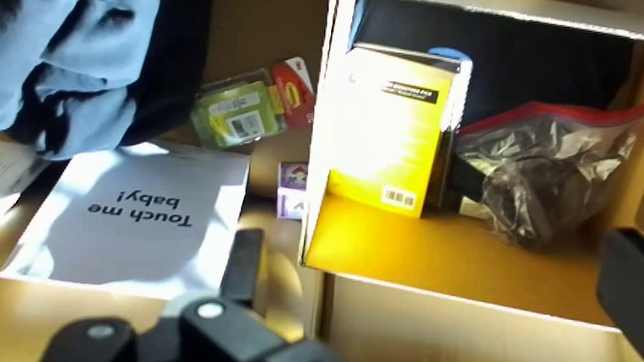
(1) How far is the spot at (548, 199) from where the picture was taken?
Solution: roughly 32.3 inches
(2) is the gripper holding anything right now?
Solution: No, it doesn't appear to be holding anything.
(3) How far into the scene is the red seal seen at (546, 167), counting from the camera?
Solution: roughly 32.4 inches
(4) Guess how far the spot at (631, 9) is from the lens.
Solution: roughly 32.7 inches
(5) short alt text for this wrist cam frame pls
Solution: Gripper above boxes of assorted items
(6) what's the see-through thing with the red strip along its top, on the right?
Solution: It's a clear plastic zip bag with a red seal.
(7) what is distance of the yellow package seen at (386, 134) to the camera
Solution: roughly 32.4 inches
